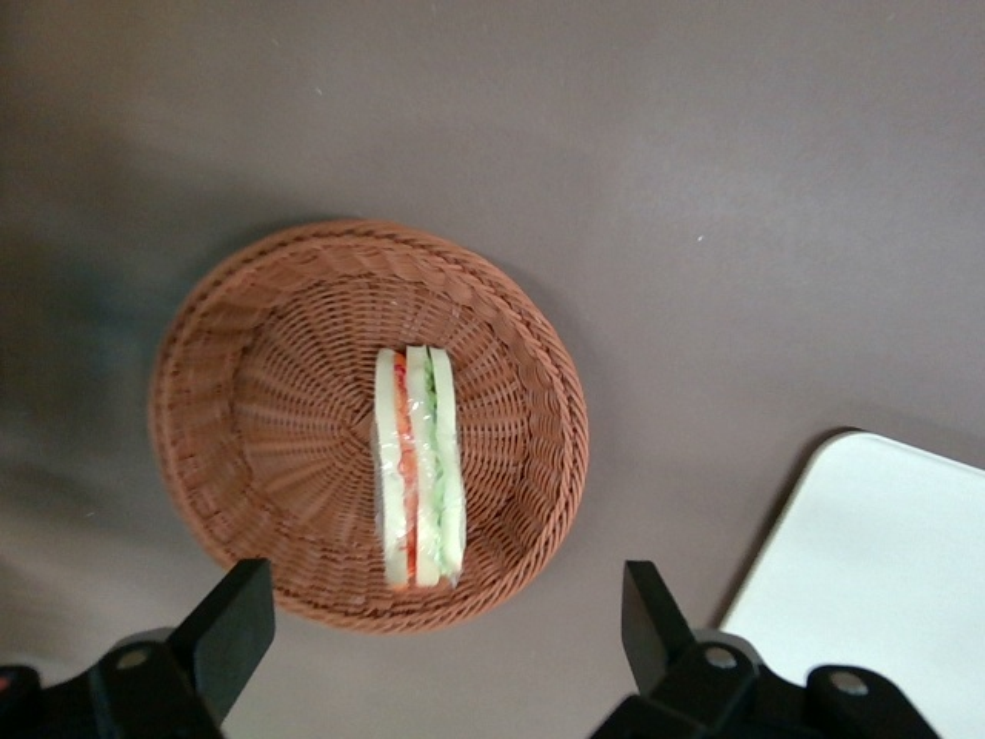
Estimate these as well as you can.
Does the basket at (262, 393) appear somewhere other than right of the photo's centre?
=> yes
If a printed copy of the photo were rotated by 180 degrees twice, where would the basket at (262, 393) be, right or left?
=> left
